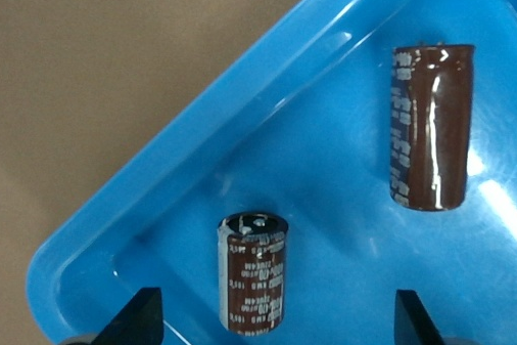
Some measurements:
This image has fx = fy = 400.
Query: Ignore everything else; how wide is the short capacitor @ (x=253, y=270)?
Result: 0.027 m.
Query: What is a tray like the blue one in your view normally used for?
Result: It is normally used for holding or carrying items.
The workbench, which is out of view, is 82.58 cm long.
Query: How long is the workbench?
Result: The workbench is 82.58 cm long.
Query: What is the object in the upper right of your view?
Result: A brown cylindrical capacitor
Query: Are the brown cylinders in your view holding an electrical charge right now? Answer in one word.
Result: Unknown
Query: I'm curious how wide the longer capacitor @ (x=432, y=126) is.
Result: 0.029 m.
